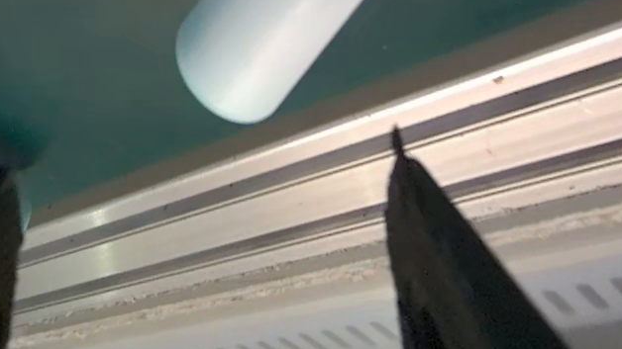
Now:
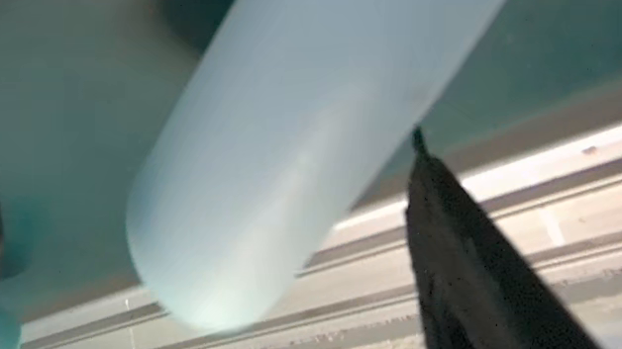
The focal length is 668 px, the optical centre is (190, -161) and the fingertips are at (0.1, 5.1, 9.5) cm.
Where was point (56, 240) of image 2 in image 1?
[72, 132]
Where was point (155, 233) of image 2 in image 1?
[198, 50]
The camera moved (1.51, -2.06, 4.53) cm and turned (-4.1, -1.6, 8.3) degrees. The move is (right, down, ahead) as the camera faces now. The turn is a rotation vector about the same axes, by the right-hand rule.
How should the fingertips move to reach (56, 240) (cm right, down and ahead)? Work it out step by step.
In image 1: (72, 132)
Lens distortion: small
With the camera's turn undone = (72, 132) rotated by (4.1, 1.6, -8.3) degrees = (133, 88)
Parallax in y = 88 - 240 = -152 px
Pixels from centre = 88 - (-161) = 249 px
Depth = (focal length * move down - pixels from centre * move ahead) / parallax = (668 * (-2.06) - 249 * 4.53) / (-152) = (-1376.08 - 1127.97) / (-152) = -2504.05 / (-152) = 16.5 cm
Right of the camera ≈ -3.3 cm
Down from the camera ≈ 9.3 cm
From the fingertips = (right, down, depth) - fingertips = (-3.3, 9.3, 16.5) - (0.1, 5.1, 9.5) = (-3.4, 4.2, 7.0) cm
Is that point where the fingertips would close? no
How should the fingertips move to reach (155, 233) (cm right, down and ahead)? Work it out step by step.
In image 1: (198, 50)
Lens distortion: small
With the camera's turn undone = (198, 50) rotated by (4.1, 1.6, -8.3) degrees = (243, -6)
Parallax in y = -6 - 233 = -239 px
Pixels from centre = -6 - (-161) = 155 px
Depth = (focal length * move down - pixels from centre * move ahead) / parallax = (668 * (-2.06) - 155 * 4.53) / (-239) = (-1376.08 - 702.15) / (-239) = -2078.23 / (-239) = 8.7 cm
Right of the camera ≈ -0.4 cm
Down from the camera ≈ 4.8 cm
From the fingertips = (right, down, depth) - fingertips = (-0.4, 4.8, 8.7) - (0.1, 5.1, 9.5) = (-0.5, -0.3, -0.8) cm
Is that point where the fingertips would close? yes
